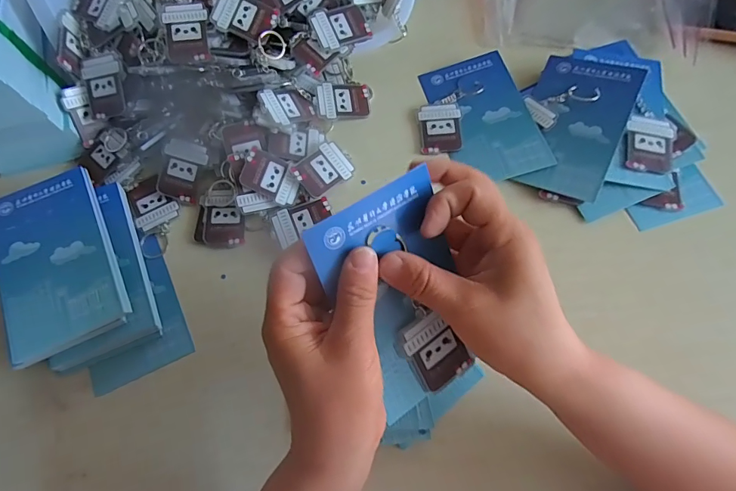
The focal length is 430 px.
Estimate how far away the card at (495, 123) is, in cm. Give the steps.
Edge pixels: (463, 60), (512, 178)
True size ≈ 11.9 cm
Size in the image = sqrt((512 - 463)^2 + (178 - 60)^2) = 128 px
Depth = focal length * true size / size in the image = 430 * 11.9 / 128 = 40.0 cm
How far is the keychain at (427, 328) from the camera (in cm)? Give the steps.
Edge pixels: (367, 234), (453, 380)
True size ≈ 9.8 cm
Size in the image = sqrt((453 - 367)^2 + (380 - 234)^2) = 169 px
Depth = focal length * true size / size in the image = 430 * 9.8 / 169 = 24.9 cm
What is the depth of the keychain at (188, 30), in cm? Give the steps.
Edge pixels: (185, 3), (185, 64)
True size ≈ 5.4 cm
Size in the image = 64 - 3 = 61 px
Depth = focal length * true size / size in the image = 430 * 5.4 / 61 = 38.1 cm
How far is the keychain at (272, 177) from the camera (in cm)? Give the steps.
Edge pixels: (243, 164), (297, 191)
True size ≈ 5.2 cm
Size in the image = sqrt((297 - 243)^2 + (191 - 164)^2) = 60 px
Depth = focal length * true size / size in the image = 430 * 5.2 / 60 = 37.3 cm
